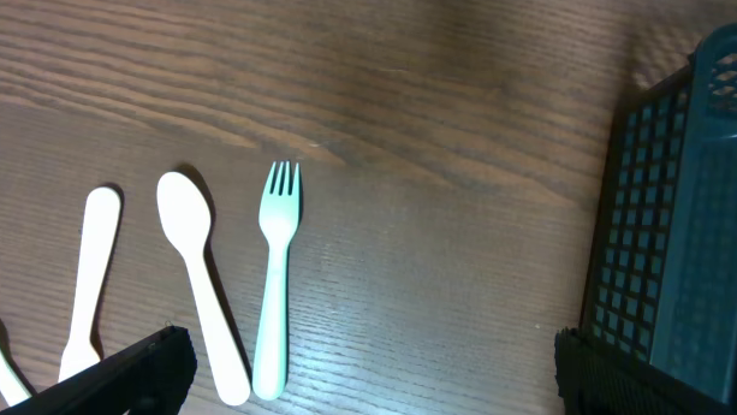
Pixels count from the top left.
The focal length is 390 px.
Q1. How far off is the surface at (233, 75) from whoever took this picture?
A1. Depth: 26.8 cm.

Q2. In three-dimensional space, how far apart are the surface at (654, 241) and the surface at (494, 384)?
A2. The distance is about 13.6 cm.

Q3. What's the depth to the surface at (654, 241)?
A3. That's 19.7 cm.

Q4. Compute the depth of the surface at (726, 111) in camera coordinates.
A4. Around 24.6 cm.

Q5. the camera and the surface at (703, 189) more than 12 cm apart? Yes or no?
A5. yes

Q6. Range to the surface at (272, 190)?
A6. Its depth is about 26.2 cm.

